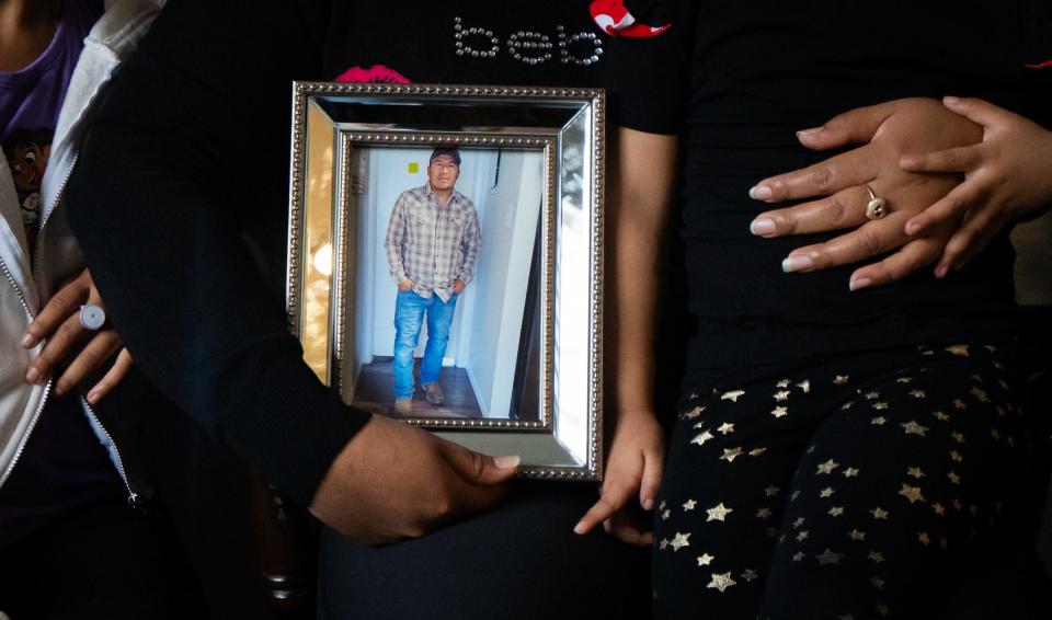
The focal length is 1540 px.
1. How long is the photo of man in plaid shirt? A rough figure will do. Answer in a sentence.
The physical length of the photo of man in plaid shirt comes to roughly 17 cm.
2. Tell me if the framed photograph is wider than 40 cm.
nope
3. How far away does the photo of man in plaid shirt sit from the point where this was shot? A rough figure will do. Answer in a sentence.
Along the camera's viewing axis, the photo of man in plaid shirt is 96 cm out.
